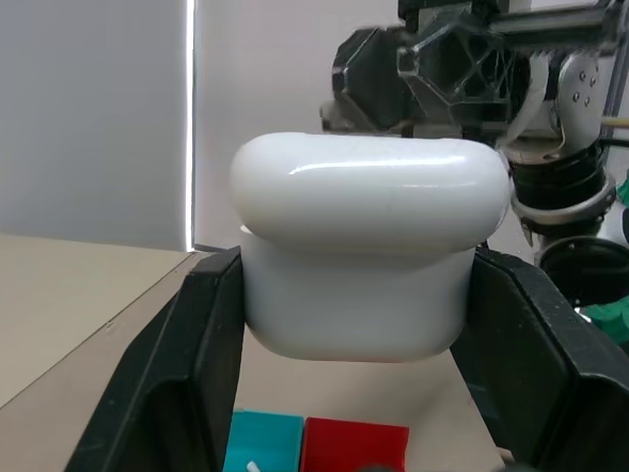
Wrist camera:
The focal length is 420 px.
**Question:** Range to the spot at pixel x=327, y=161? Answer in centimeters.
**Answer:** 7.6 centimeters

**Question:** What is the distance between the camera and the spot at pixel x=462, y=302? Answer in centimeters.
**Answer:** 8.9 centimeters

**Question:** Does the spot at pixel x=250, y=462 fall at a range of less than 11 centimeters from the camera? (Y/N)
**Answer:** N

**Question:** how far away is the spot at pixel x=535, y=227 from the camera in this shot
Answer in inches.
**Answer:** 11.9 inches

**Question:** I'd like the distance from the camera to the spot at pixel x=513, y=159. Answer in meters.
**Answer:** 0.271 meters

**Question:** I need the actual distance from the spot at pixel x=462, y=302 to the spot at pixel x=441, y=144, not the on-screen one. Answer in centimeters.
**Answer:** 3.4 centimeters

